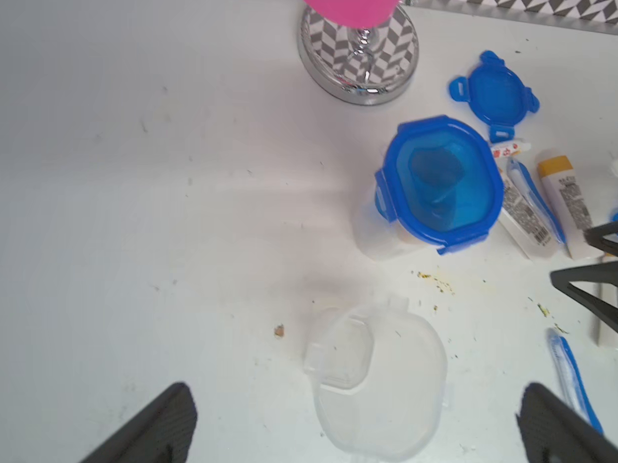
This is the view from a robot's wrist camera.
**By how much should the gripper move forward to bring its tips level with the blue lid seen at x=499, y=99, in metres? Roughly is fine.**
about 0.38m

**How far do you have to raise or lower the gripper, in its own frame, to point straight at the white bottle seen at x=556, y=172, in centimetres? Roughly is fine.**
down: 6cm

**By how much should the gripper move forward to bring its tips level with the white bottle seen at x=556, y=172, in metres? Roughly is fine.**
about 0.32m

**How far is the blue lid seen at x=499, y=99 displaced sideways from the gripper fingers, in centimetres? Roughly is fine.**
right: 20cm

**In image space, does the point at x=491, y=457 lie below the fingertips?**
yes

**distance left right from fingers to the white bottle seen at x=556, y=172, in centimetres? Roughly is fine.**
right: 26cm

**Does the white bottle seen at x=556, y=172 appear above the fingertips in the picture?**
yes

